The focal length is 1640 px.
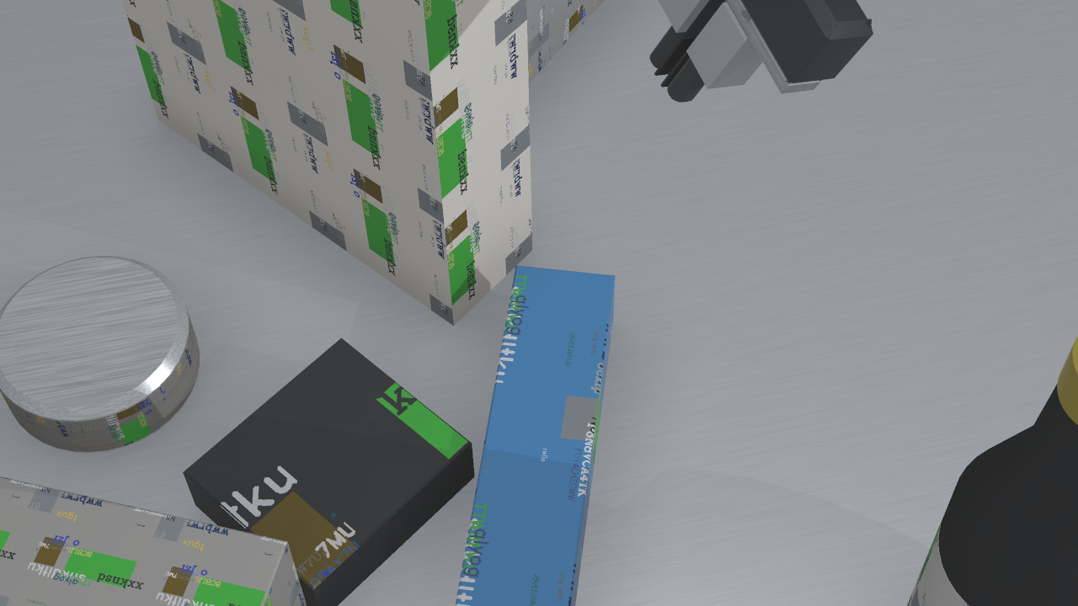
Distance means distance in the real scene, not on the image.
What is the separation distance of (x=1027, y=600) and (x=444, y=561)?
0.251 metres

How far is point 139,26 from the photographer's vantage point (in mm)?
753

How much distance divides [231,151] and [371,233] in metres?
0.094

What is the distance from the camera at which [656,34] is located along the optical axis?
0.844m

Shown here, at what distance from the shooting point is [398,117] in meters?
0.644

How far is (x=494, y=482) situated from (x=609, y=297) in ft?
0.333

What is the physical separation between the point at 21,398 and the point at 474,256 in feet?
0.655

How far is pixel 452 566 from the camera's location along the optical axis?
2.208 ft

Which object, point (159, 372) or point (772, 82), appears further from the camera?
point (772, 82)

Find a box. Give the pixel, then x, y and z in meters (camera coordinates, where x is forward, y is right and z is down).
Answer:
(334, 471), at (0.665, -0.083, 0.068)

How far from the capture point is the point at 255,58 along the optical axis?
694 mm

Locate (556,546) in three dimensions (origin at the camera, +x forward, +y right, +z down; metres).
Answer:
(0.636, 0.007, 0.094)

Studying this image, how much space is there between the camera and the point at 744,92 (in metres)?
0.821

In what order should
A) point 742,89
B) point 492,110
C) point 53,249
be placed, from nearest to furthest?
1. point 492,110
2. point 53,249
3. point 742,89

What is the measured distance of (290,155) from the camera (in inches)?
28.96

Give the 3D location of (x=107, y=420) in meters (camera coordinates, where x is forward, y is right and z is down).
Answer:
(0.683, -0.179, 0.049)

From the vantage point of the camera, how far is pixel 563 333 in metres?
0.693

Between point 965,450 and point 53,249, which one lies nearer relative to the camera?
point 965,450
